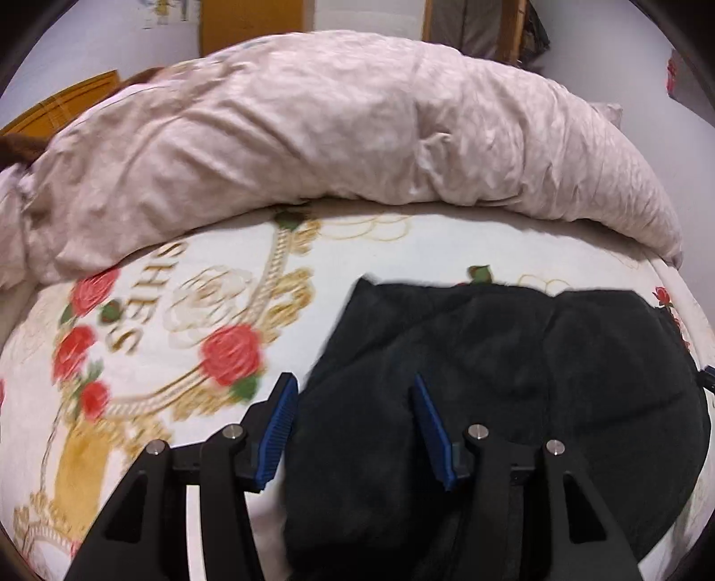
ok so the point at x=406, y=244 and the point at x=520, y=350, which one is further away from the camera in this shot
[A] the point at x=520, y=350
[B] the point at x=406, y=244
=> [B] the point at x=406, y=244
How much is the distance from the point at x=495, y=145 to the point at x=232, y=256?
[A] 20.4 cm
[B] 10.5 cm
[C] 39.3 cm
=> [C] 39.3 cm
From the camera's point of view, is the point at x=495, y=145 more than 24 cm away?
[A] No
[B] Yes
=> [B] Yes
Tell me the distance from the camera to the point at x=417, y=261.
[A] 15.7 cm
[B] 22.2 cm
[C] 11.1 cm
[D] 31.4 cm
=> [D] 31.4 cm
